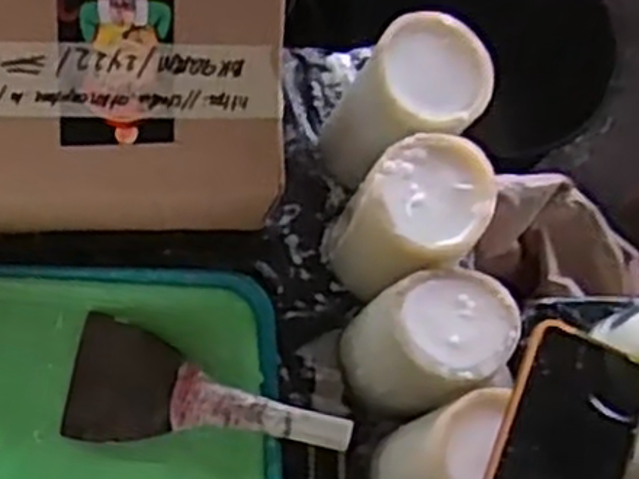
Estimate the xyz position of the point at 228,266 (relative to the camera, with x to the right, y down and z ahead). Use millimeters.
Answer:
(-69, 20, 701)

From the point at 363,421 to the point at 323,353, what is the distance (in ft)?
0.186

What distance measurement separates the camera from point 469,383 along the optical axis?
2.012ft

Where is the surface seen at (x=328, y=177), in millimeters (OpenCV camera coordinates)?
(2, -46, 756)

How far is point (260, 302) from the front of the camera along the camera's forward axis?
2.272 ft

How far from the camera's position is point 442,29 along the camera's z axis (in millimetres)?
699

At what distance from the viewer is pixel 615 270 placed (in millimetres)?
1213

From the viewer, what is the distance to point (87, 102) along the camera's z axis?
617mm

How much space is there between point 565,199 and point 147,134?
0.670 metres

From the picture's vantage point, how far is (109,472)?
0.621 meters

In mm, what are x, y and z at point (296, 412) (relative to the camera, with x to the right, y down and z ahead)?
(-17, 120, 653)

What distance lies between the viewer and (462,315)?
63.1cm

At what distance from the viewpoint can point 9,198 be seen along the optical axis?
614mm

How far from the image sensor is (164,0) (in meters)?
0.629
